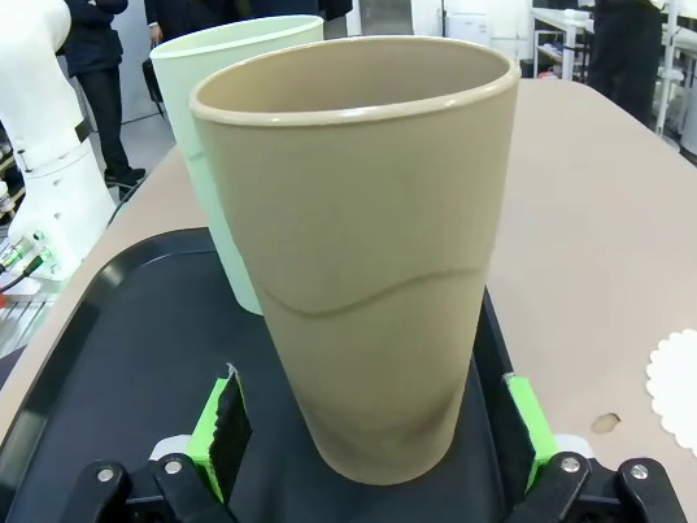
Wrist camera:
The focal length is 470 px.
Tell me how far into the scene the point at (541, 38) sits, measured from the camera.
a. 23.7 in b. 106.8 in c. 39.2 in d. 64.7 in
b.

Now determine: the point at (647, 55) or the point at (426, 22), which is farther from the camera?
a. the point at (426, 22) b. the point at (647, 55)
a.

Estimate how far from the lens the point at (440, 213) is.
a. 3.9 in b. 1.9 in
a.

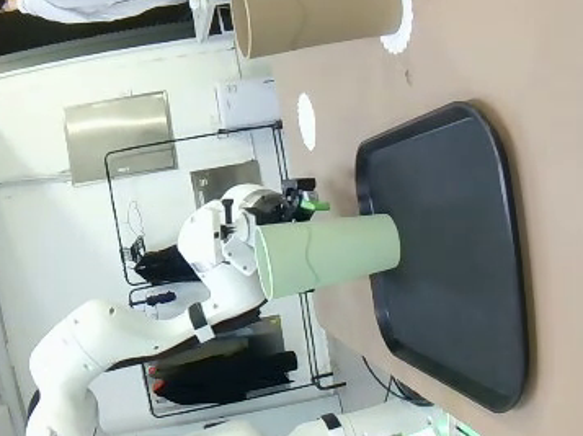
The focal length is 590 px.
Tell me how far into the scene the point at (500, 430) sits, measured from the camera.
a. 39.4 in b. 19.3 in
b.

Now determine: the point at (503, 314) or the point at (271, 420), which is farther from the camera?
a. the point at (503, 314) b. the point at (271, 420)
b.

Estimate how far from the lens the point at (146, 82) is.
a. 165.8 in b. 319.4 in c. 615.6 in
a.

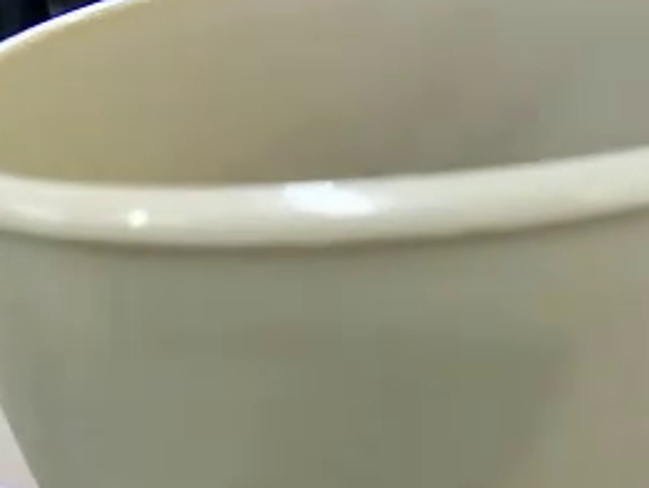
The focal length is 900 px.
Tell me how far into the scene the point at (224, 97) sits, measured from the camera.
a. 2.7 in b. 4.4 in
b.

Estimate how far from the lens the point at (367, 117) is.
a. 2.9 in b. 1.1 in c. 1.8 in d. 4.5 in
d.

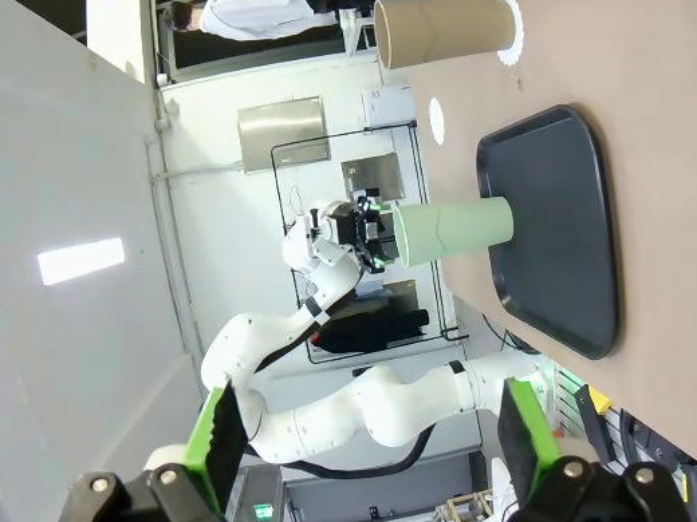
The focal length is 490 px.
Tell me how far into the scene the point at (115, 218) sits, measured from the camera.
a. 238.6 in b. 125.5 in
b.

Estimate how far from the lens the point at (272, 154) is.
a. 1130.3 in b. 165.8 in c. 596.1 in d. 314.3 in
b.

